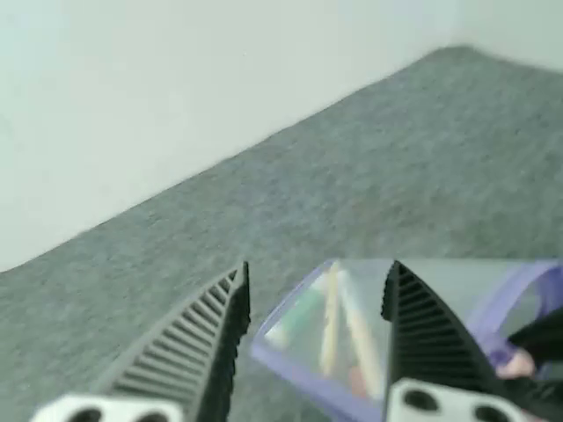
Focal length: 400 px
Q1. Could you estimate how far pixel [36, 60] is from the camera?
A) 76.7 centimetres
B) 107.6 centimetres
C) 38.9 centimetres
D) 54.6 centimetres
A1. C

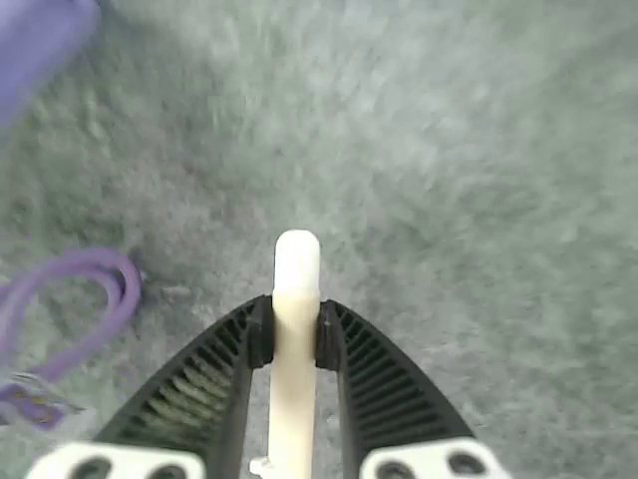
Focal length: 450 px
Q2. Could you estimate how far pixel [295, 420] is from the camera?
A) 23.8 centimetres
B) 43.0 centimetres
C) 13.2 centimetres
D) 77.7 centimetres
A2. C

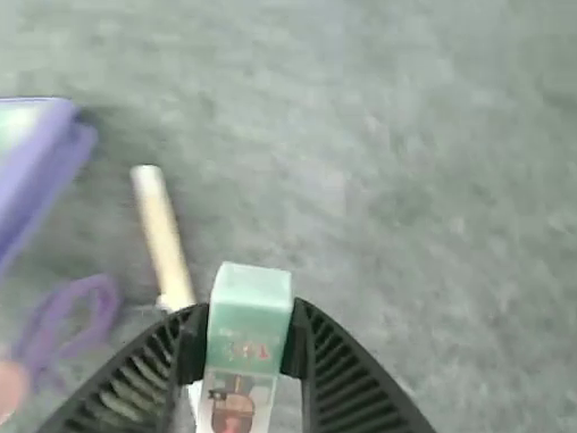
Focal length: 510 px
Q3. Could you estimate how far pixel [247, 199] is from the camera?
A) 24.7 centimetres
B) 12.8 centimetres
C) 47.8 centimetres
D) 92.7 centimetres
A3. A

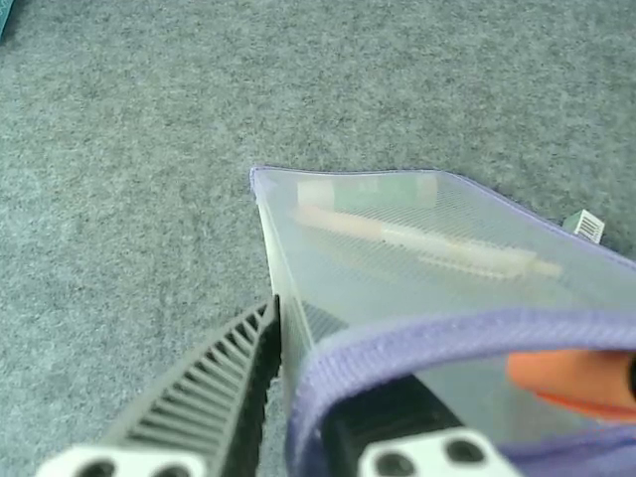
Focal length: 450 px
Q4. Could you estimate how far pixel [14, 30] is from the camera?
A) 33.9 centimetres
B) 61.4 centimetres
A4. A

